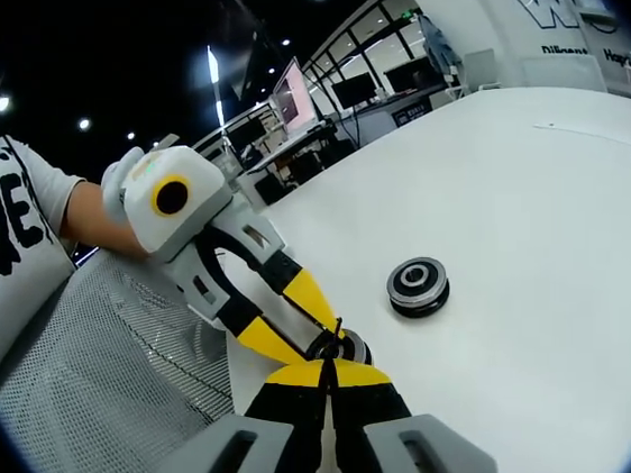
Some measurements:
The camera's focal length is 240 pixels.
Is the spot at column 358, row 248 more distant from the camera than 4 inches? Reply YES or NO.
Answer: YES
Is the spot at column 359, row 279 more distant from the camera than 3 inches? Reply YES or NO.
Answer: YES
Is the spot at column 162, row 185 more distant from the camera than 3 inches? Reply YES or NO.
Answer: YES
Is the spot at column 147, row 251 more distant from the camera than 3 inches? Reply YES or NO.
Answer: YES
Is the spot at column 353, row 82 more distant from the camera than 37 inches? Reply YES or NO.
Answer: YES
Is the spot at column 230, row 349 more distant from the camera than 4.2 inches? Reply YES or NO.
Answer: YES
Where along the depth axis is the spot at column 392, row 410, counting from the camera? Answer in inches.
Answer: Its depth is about 2.3 inches.
